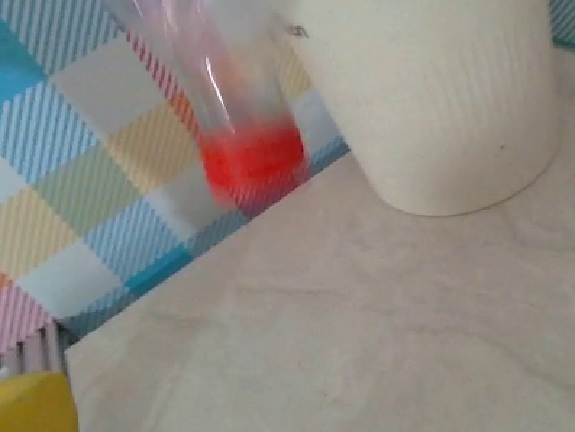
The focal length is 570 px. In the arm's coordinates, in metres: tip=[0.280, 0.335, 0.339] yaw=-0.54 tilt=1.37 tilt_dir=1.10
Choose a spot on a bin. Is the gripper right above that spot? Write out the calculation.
Bin: at (429, 84)
Spot straight below the gripper: below the image
Offset right in the image ≈ 0.010 m
Offset up in the image ≈ 0.368 m
Image right, in the arm's axes = (cos(yaw), sin(yaw)) = (cos(-0.54), sin(-0.54)) = (0.858, -0.514)
Image up, in the arm's axes = (-sin(yaw), cos(yaw)) = (0.514, 0.858)
Move = offset right * image right + offset up * image up = 0.010 * (0.858, -0.514) + 0.368 * (0.514, 0.858) = (0.198, 0.311) m
New position = tip + move = (0.280, 0.335) + (0.198, 0.311) = (0.478, 0.646) m
Length of the move = sqrt(0.198^2 + 0.311^2) = 0.369 m
Lined up (within 0.02 m)? 0.369 >= 0.02, so no
